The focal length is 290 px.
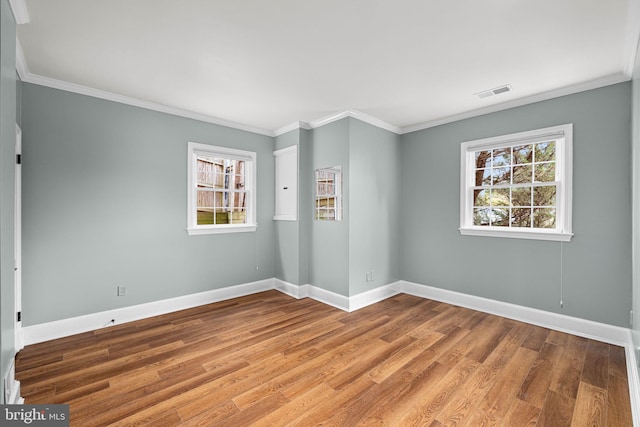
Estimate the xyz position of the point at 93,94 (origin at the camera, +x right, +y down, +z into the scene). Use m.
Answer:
(-2.54, -1.33, 3.22)

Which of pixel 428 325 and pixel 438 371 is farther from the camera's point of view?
pixel 428 325

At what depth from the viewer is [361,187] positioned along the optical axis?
4.11 m

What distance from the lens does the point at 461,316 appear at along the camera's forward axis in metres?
3.66

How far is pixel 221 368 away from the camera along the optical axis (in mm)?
2479

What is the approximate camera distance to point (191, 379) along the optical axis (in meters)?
2.31

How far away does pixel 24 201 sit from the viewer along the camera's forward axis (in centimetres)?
285

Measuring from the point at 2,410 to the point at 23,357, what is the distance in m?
1.42

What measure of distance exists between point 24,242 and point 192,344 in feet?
6.42

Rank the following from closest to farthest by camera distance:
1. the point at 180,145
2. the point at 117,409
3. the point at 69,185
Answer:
the point at 117,409 < the point at 69,185 < the point at 180,145

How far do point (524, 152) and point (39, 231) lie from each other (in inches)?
219

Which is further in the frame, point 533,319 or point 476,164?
point 476,164

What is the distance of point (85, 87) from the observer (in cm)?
315

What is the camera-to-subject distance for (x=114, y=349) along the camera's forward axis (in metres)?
2.79

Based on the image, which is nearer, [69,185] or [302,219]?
[69,185]

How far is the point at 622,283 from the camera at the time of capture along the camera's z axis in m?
2.88

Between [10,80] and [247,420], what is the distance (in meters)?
2.63

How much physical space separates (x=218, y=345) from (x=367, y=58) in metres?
3.11

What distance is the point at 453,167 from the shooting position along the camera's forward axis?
414 centimetres

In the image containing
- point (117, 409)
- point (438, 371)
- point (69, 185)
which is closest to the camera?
point (117, 409)

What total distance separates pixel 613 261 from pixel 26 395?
5231 millimetres

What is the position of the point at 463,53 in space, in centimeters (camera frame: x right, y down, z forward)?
(125, -139, 250)

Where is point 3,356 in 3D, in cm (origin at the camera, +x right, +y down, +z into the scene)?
(-182, 82, 165)
